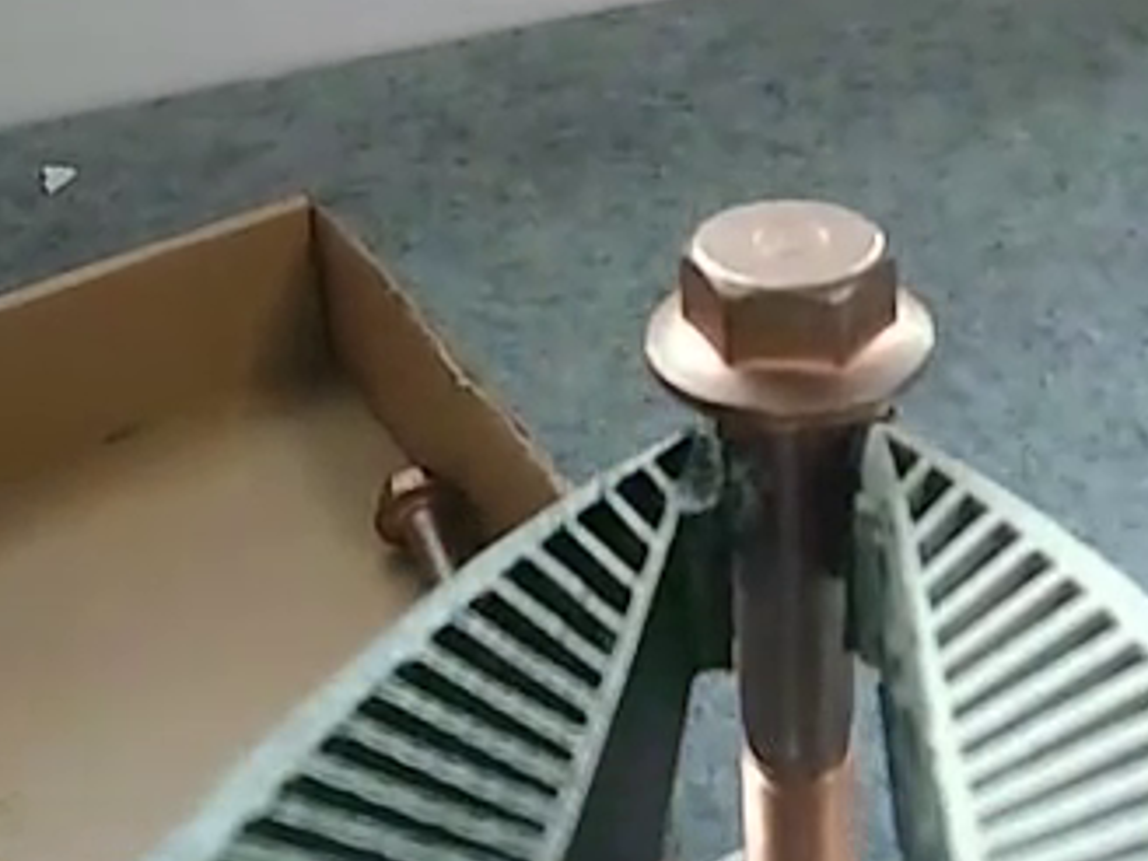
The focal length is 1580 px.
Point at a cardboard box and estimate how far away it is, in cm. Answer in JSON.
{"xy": [29, 551], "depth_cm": 35.2}
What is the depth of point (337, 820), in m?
0.09
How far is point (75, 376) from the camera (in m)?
0.36
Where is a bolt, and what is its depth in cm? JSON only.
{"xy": [421, 505], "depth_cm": 35.5}
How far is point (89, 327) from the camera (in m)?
0.36
